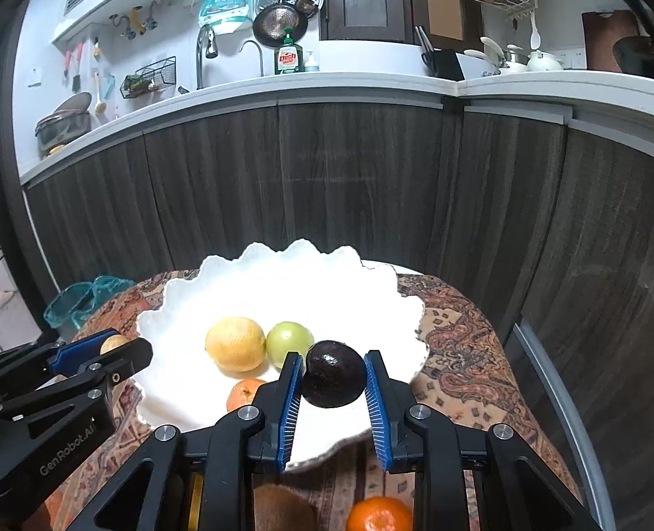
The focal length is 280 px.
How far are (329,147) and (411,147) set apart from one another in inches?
7.81

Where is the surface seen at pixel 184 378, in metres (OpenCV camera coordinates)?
(-0.144, 0.110, 0.238)

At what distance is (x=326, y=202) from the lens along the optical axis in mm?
708

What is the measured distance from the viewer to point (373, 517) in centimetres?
11.9

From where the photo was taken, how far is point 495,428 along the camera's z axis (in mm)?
59

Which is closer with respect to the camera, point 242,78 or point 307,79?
point 307,79

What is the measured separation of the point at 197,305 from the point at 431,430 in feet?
1.010

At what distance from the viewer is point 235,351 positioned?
0.767 ft

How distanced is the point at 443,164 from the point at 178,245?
78.7 cm

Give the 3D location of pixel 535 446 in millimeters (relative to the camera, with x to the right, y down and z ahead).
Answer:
(186, 157, 158)

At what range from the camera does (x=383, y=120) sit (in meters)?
0.594

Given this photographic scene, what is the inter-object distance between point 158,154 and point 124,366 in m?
0.735

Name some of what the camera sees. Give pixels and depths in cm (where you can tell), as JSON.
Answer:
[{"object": "dark avocado", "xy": [334, 374], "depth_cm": 10.1}, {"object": "mandarin", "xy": [379, 525], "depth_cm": 11.3}, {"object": "brown kiwi", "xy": [283, 530]}]

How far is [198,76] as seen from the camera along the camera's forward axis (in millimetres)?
886

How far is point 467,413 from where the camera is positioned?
0.207 meters

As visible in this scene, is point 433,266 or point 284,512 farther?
point 433,266

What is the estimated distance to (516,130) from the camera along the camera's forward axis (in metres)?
0.346

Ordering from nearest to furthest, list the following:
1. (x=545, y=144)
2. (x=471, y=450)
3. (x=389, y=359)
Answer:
(x=471, y=450)
(x=389, y=359)
(x=545, y=144)
